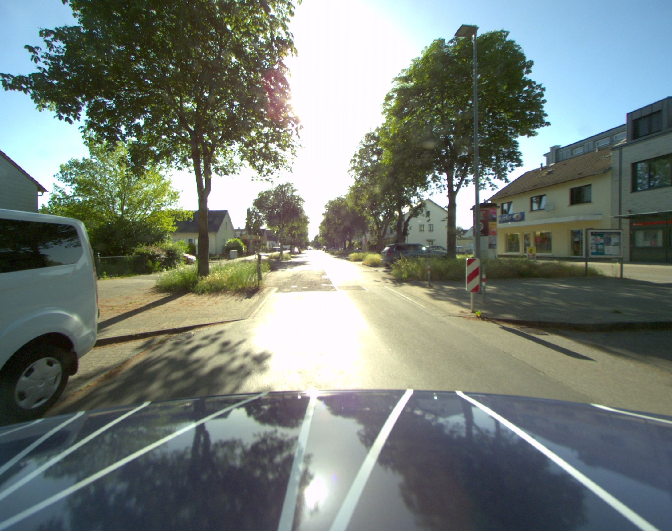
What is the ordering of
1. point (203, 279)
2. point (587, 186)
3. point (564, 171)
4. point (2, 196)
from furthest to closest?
point (564, 171)
point (587, 186)
point (2, 196)
point (203, 279)

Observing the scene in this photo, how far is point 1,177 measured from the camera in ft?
49.9

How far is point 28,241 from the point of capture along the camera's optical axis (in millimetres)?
2465

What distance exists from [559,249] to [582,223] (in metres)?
2.57

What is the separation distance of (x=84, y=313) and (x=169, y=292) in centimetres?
646

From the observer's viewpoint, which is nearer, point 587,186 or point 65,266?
point 65,266

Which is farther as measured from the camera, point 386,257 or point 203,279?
point 386,257

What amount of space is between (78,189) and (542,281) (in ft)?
87.5

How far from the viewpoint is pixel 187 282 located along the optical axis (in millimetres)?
9324

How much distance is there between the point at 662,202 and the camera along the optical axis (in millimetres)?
17233

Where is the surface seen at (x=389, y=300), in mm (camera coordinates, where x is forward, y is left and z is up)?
(9022, -1619, -1093)

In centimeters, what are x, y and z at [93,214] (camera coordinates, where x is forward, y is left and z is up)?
(1764, 1655, 342)

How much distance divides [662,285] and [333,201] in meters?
43.0

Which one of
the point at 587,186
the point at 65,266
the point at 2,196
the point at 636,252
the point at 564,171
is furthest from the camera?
the point at 564,171

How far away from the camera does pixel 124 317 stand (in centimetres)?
621

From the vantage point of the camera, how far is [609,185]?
1980 centimetres

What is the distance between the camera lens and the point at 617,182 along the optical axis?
19.3 metres

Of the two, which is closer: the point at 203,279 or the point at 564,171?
the point at 203,279

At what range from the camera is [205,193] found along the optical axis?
392 inches

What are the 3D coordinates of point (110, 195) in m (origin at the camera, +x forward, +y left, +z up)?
(18.94, 16.53, 5.10)

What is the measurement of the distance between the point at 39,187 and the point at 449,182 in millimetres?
26497

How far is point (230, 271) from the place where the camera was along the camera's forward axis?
10.1 metres

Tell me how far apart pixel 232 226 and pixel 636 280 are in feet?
140
